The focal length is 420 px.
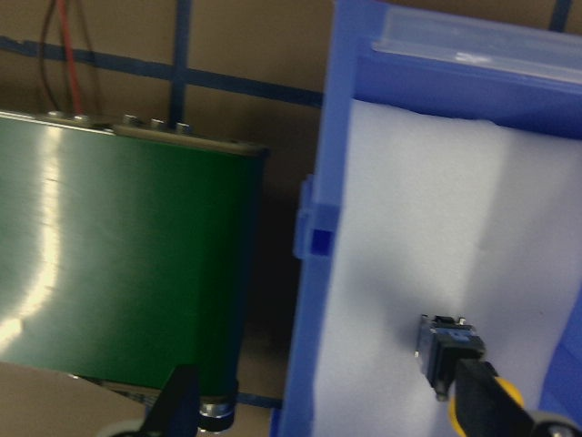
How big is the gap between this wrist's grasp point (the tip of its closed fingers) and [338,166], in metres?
0.079

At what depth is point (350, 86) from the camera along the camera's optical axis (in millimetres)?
192

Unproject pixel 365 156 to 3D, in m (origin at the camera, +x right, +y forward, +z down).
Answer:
(0.045, 0.261, -0.039)

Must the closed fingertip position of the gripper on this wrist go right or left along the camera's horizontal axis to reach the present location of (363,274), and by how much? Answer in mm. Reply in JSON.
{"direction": "right", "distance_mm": 35}

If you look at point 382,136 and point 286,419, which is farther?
point 382,136

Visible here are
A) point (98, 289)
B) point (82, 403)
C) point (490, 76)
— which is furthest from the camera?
point (82, 403)

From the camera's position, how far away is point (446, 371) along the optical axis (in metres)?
0.247

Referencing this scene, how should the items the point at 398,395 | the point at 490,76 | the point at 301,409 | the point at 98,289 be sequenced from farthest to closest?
the point at 398,395
the point at 98,289
the point at 490,76
the point at 301,409

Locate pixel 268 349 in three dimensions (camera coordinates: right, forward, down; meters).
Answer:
(-0.019, 0.330, 0.102)

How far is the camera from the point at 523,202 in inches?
10.45

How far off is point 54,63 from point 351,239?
23.1 cm

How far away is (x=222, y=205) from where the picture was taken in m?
0.230

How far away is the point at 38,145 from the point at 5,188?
0.108 ft

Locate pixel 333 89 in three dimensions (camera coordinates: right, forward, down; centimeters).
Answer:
(1.8, 19.0, -5.8)

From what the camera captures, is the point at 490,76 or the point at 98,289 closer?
the point at 490,76

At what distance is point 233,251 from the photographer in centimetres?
23.8

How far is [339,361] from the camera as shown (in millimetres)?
297

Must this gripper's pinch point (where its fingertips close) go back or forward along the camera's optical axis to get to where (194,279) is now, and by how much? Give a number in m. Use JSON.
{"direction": "forward", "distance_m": 0.081}

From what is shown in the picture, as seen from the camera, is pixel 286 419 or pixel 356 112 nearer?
pixel 286 419

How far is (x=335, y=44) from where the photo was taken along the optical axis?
8.09 inches

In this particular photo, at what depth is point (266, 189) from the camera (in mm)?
299

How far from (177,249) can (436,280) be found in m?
0.167

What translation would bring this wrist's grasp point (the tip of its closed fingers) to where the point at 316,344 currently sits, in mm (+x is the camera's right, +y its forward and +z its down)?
(-2, 15, -6)

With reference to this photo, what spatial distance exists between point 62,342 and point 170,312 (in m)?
0.071

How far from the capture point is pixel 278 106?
0.285 metres

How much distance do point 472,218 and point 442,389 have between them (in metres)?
0.106

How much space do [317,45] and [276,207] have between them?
0.111 meters
